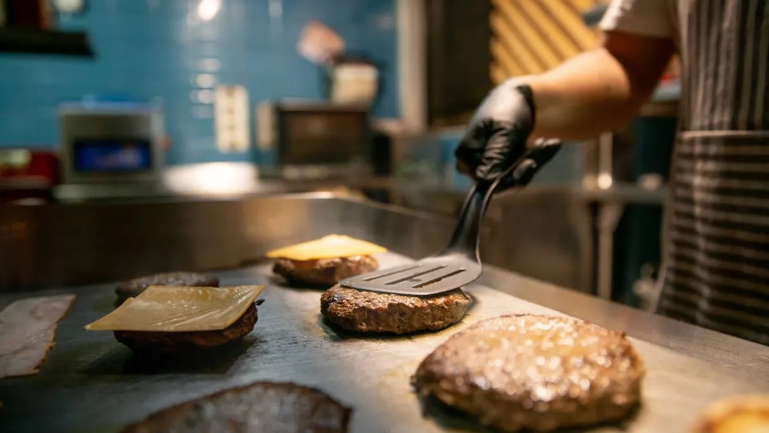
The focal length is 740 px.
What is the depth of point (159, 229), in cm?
74.3
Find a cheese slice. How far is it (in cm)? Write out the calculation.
Pixel: (181, 309)
Endpoints: (85, 328), (264, 289)
Size in the image = √((264 - 85)² + (328 - 289)²) = 183 px
Real size ≈ 11.8 cm
Depth = focal length · real size / size in the image = 740 · 11.8 / 183 = 47.7 cm
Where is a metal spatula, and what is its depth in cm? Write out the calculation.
Pixel: (461, 242)
Endpoints: (395, 294), (559, 142)
Size in the image = √((559 - 395)² + (294 - 142)²) = 224 px
Real size ≈ 17.3 cm
Depth = focal length · real size / size in the image = 740 · 17.3 / 224 = 57.2 cm
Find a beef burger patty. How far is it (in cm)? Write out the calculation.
Pixel: (251, 411)
Endpoints: (124, 430), (348, 408)
Size in the image = √((348 - 124)² + (430 - 408)²) = 225 px
Real size ≈ 11.5 cm
Depth = focal length · real size / size in the image = 740 · 11.5 / 225 = 37.8 cm
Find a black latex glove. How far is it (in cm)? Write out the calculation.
Pixel: (496, 131)
Endpoints: (471, 176), (524, 84)
Size in the image = √((524 - 471)² + (176 - 84)²) = 106 px
Real size ≈ 9.1 cm
Depth = focal length · real size / size in the image = 740 · 9.1 / 106 = 63.5 cm
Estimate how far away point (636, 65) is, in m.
0.73
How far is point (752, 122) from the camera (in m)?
0.61
